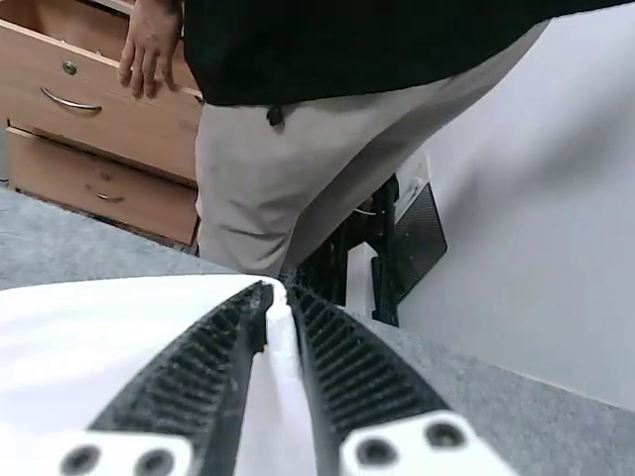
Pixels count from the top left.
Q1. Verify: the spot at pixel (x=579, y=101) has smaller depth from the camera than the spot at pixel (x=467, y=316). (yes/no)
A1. yes

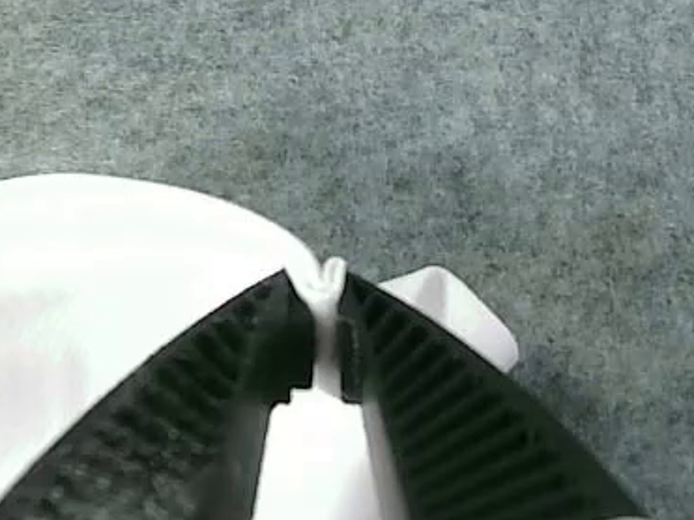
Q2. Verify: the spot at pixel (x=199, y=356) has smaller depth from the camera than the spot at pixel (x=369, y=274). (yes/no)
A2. yes

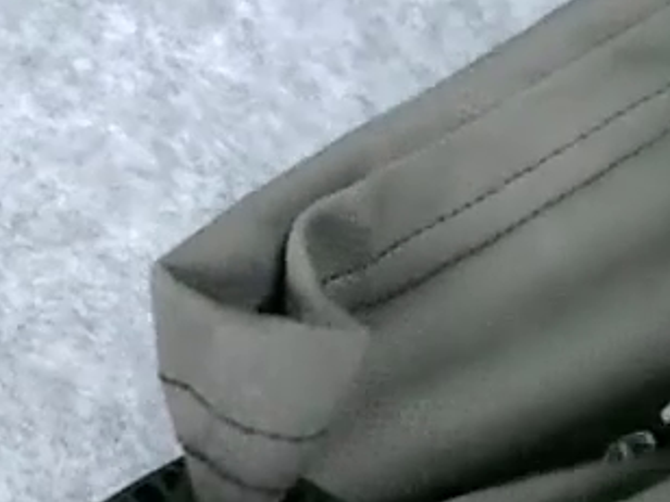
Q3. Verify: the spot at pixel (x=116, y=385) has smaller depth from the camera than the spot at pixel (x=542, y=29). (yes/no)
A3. no

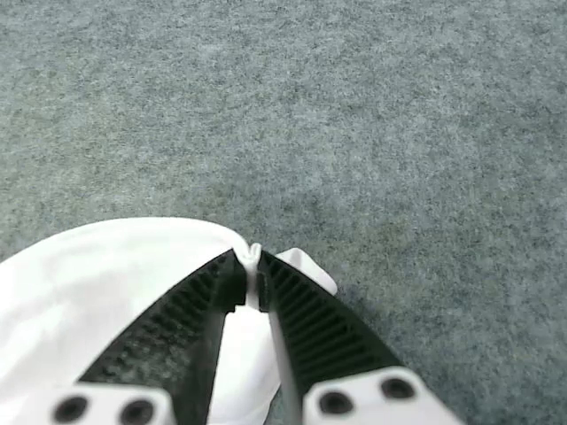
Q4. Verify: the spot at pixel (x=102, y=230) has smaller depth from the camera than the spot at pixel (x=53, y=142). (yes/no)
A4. yes

